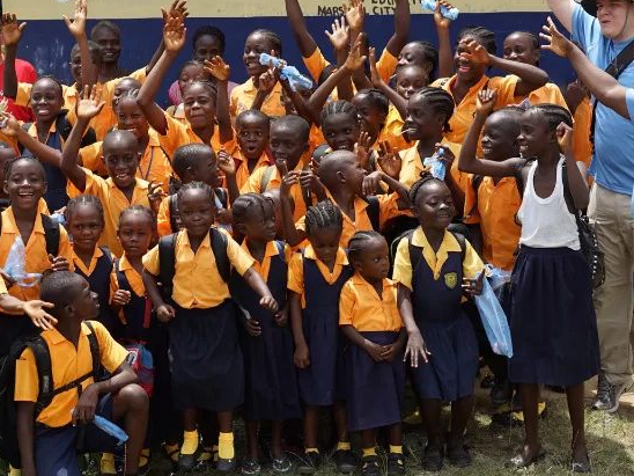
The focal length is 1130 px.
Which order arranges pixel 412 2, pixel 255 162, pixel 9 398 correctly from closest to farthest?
pixel 9 398, pixel 255 162, pixel 412 2

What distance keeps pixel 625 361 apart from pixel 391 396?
4.17ft

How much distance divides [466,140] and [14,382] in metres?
2.04

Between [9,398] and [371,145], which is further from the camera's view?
[371,145]

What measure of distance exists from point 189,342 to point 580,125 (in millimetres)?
2159

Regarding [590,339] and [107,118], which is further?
[107,118]

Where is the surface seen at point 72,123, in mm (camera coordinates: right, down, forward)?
(-1167, -546, 5364)

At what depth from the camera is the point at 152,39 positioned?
7.46 m

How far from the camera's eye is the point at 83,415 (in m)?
4.24

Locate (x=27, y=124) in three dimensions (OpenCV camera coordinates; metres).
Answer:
(-1.41, -0.55, 5.45)

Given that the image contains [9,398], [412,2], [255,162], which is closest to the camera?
[9,398]

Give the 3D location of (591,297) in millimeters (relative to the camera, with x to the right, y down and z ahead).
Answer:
(1094, 234, 4571)

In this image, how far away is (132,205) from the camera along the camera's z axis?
15.3 feet

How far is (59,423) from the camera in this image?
14.1 feet

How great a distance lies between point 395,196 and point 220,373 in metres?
1.10

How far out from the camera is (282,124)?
4812 millimetres

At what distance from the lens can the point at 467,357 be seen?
4.61 m

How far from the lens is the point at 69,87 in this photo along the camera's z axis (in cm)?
598

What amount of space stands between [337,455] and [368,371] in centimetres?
40

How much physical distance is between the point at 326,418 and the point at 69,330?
4.40 feet

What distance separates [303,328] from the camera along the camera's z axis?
4.63 m

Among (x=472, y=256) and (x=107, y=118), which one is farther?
(x=107, y=118)

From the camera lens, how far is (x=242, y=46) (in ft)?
23.7
